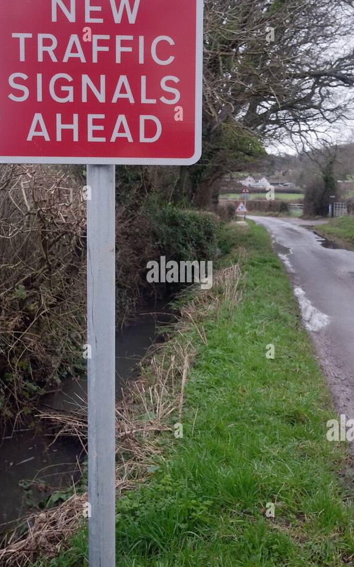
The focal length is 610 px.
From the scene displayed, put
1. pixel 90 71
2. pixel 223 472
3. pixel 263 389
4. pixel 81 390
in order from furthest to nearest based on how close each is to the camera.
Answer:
pixel 81 390 > pixel 263 389 > pixel 223 472 > pixel 90 71

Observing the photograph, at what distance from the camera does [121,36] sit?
207cm

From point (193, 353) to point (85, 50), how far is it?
5426 millimetres

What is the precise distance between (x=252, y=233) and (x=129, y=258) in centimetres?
1279

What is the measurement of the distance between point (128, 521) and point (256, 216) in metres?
45.7

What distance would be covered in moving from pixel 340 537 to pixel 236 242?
619 inches

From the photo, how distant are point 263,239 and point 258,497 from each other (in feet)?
61.9

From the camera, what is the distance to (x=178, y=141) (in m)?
2.11

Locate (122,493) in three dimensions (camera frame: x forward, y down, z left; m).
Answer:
(4.19, 1.46, 0.38)

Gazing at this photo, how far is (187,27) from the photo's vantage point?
2.11 metres

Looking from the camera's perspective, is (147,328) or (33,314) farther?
(147,328)

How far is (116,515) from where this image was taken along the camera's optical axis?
3824mm

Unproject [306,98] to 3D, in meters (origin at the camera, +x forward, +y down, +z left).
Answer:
(16.48, -4.95, -3.45)

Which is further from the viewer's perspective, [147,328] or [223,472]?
[147,328]

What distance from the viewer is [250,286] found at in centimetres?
1168

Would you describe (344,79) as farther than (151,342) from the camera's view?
Yes

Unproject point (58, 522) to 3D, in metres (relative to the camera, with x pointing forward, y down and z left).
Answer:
(4.18, 1.65, 0.82)

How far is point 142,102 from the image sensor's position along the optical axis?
6.82 ft

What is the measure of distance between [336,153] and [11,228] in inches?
575

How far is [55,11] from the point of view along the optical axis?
6.80 feet

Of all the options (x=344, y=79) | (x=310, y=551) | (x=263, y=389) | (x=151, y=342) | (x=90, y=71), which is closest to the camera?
(x=90, y=71)

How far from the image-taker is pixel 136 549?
11.8ft

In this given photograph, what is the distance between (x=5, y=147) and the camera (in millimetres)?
2087
